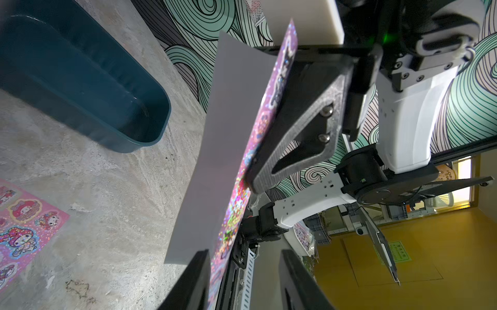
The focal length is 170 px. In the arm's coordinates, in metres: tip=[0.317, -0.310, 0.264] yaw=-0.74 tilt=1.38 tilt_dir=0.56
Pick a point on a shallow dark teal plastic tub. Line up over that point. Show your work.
Shallow dark teal plastic tub: at (68, 69)
Spot straight below the gripper: (63, 300)
Offset right in the picture ≈ -0.165 m, ignoring height (the point only appears right of the landing spot because of the viewpoint)
Offset up in the picture ≈ 0.269 m
Picture right, in the arm's axes = (cos(yaw), sin(yaw)) = (cos(-0.74), sin(-0.74)) = (0.738, -0.674)
Picture up, in the arm's axes = (-sin(yaw), cos(yaw)) = (0.674, 0.738)
Move = offset right · picture right + offset up · picture up = -0.165 · (0.738, -0.674) + 0.269 · (0.674, 0.738) = (0.060, 0.310) m
Target = tip + move = (0.317, -0.310) + (0.060, 0.310) = (0.377, 0.000) m
Length of the move = √(0.060² + 0.310²) = 0.316 m
Lined up before the move (within 0.02 m)? 0.316 ≥ 0.02, so no
